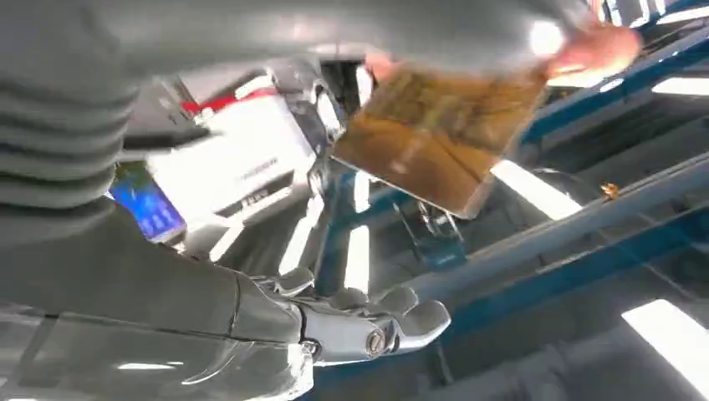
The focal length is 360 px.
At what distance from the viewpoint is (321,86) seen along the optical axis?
1888 millimetres

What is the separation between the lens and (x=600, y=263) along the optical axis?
222.2 cm

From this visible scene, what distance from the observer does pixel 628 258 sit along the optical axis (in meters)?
2.21

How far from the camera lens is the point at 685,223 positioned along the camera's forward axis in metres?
2.10

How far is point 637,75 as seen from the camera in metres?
3.82

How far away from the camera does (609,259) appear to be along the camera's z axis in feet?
7.25
